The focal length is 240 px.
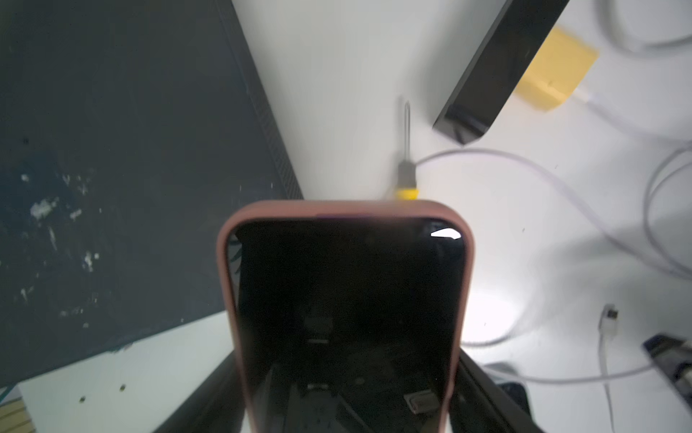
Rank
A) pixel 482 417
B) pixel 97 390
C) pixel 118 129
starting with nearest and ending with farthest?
pixel 482 417 → pixel 118 129 → pixel 97 390

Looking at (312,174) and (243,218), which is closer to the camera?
(243,218)

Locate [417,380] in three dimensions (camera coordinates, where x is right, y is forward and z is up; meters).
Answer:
(0.025, 0.083, -0.053)

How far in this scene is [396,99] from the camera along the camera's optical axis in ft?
0.712

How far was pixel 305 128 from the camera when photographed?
22.9cm

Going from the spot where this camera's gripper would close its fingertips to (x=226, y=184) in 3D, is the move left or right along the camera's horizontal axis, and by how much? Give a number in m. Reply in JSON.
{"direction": "left", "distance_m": 0.095}

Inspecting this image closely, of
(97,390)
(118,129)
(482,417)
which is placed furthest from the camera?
(97,390)

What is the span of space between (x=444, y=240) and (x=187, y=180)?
201mm

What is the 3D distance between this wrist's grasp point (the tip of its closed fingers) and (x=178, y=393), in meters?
0.295

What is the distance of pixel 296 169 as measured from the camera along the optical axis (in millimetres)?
235

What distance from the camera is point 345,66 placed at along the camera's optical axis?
219 mm

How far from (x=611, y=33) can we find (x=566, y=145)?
0.282 feet

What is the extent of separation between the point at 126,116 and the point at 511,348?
380mm

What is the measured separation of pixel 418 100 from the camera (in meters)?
0.215

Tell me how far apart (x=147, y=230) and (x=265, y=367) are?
0.188 m

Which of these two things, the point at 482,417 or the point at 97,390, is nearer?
the point at 482,417

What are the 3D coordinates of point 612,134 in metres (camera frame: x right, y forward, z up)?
(0.221, 0.200, 0.062)

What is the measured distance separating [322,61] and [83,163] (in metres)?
0.217

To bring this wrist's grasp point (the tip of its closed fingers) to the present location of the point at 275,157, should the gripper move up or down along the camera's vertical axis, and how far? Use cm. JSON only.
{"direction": "up", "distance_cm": 9.4}

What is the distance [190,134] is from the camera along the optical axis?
18.8cm

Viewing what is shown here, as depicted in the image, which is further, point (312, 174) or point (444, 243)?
point (312, 174)

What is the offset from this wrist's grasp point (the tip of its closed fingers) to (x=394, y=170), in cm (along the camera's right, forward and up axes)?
(4.5, 12.8, 8.9)

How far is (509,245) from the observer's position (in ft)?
0.710

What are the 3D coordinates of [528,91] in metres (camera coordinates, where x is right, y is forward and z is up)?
(0.146, 0.192, 0.092)

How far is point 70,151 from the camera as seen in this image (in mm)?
200

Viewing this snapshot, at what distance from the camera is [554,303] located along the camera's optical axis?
0.711ft

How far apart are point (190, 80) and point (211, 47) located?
28mm
